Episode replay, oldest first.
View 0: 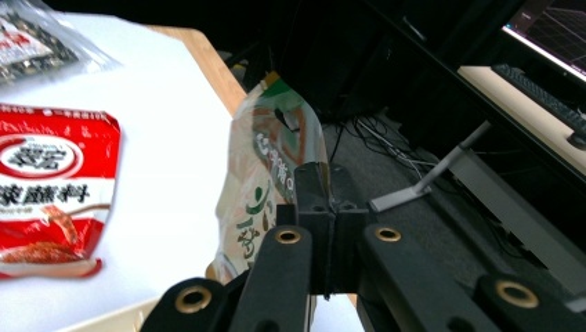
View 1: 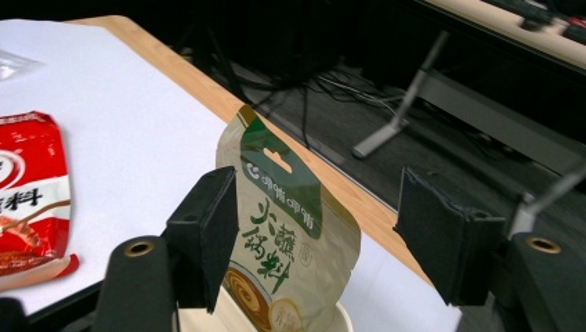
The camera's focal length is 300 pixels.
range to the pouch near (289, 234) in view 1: 0.2 metres
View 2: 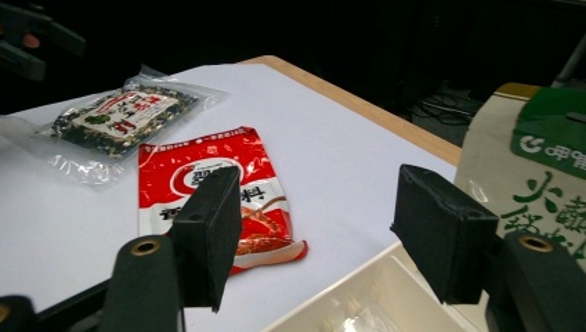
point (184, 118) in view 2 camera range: 0.5 metres
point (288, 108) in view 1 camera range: 1.7 metres
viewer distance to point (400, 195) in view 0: 1.6 metres
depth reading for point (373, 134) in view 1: 1.6 metres
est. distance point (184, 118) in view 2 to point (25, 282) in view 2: 0.3 metres
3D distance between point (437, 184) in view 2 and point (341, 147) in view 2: 0.3 metres
